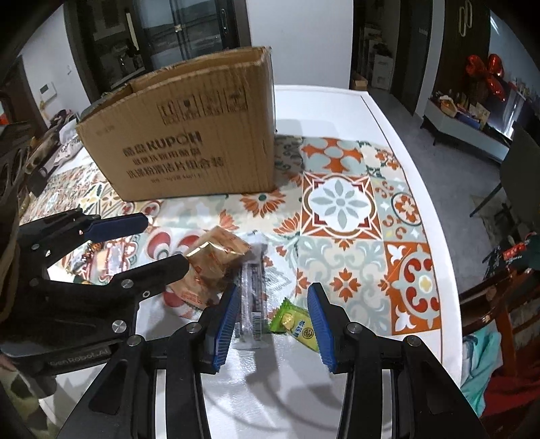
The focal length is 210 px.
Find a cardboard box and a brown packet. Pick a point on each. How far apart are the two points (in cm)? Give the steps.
Cardboard box: pixel (192, 127), depth ~ 16.6 cm
Brown packet: pixel (218, 250), depth ~ 16.8 cm
Gap in the image plane ~ 11.7 cm
Depth gap = 16.8 - 16.6 = 0.2 cm
Total distance = sqrt(gap in the image plane**2 + depth gap**2) = sqrt(11.7**2 + 0.2**2) = 11.7 cm
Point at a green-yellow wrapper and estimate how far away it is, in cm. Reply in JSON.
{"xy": [291, 319], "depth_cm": 15.8}
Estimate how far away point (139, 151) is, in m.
0.184
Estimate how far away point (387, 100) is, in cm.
213.8
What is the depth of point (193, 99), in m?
0.141
